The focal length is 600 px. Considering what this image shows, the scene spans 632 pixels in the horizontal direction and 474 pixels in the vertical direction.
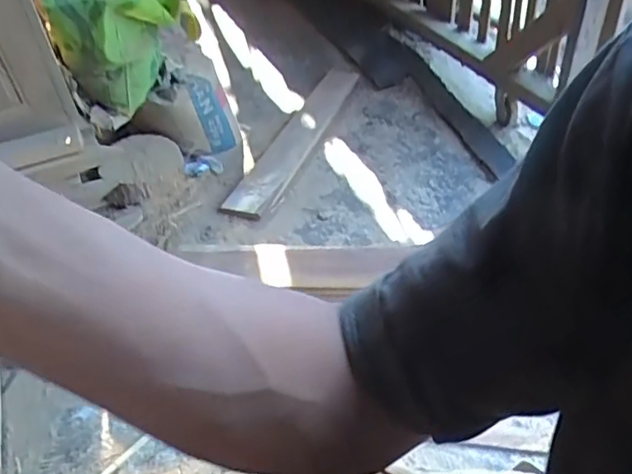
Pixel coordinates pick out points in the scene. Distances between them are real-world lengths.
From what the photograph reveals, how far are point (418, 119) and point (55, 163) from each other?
0.781 meters

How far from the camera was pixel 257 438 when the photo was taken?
276 mm

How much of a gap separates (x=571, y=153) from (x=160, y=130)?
1098 millimetres

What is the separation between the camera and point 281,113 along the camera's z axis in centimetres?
149.8

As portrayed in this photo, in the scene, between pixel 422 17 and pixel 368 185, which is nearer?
pixel 368 185

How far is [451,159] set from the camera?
1.264m

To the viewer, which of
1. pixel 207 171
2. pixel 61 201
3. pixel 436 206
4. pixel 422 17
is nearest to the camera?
pixel 61 201

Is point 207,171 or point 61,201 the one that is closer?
point 61,201

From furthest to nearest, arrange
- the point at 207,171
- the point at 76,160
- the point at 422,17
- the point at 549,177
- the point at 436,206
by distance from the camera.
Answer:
the point at 422,17
the point at 207,171
the point at 436,206
the point at 76,160
the point at 549,177

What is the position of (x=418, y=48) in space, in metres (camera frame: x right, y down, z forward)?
(0.266, -0.490, 1.553)

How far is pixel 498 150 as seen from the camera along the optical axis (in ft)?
4.186

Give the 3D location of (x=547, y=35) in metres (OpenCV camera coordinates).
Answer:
(0.454, -0.397, 1.174)

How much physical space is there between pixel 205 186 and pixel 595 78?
1057 mm

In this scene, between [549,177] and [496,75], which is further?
[496,75]

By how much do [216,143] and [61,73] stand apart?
334 mm

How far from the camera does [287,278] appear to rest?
41.10 inches

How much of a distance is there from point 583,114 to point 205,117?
42.52 inches

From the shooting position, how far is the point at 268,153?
1291 millimetres

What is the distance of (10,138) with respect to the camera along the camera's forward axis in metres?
1.115

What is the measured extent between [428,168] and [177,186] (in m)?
0.526

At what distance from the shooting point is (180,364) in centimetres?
24.3

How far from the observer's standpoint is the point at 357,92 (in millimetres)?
1450

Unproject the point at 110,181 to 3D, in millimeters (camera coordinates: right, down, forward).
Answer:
(-396, -107, 1150)
